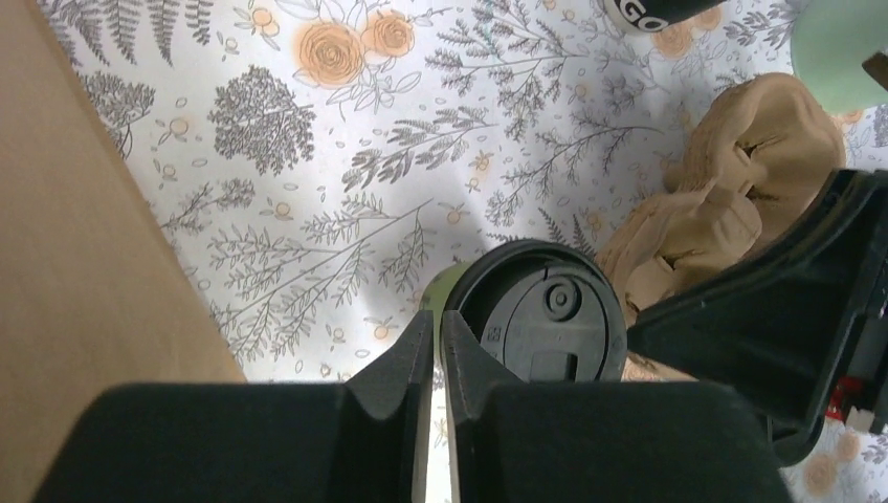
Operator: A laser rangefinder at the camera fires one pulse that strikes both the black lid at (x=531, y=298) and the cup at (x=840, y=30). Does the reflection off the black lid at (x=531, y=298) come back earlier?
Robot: yes
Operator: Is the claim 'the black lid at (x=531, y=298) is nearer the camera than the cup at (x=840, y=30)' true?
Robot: yes
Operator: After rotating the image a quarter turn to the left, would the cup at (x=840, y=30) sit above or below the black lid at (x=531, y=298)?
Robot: above
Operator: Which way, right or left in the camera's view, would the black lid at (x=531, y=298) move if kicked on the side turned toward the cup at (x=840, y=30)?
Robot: left
